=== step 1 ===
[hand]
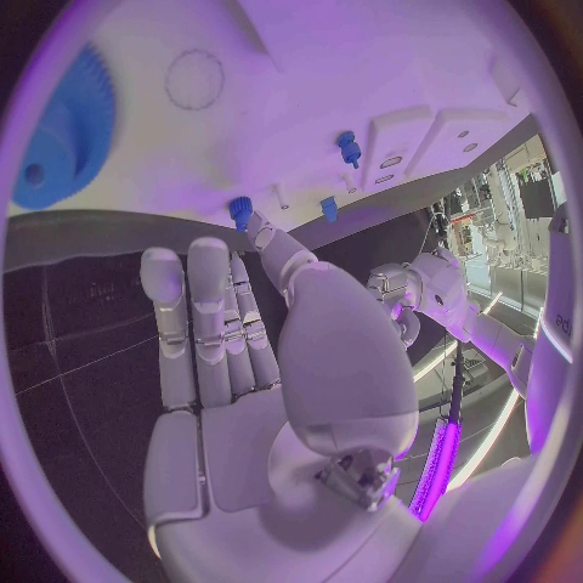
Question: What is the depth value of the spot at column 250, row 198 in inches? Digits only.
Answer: 6.0

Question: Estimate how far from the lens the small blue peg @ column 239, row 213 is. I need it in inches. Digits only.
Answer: 5.5

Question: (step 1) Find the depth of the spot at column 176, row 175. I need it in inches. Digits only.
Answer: 3.2

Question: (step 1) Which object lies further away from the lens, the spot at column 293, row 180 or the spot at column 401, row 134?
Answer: spot at column 293, row 180

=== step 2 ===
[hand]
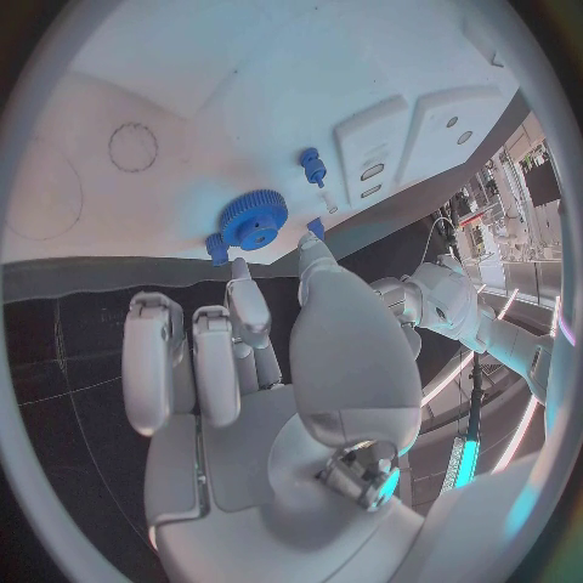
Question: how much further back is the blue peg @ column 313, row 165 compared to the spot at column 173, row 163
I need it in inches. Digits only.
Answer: 1.3

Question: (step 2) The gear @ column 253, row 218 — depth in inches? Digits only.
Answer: 4.9

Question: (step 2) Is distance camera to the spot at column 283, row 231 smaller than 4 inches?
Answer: no

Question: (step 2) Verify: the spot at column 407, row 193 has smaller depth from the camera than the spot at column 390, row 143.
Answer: no

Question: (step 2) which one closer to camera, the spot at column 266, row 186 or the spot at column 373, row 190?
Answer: spot at column 266, row 186

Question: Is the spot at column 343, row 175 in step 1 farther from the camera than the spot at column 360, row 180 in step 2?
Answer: yes

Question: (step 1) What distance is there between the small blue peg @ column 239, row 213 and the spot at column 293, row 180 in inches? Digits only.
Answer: 2.3

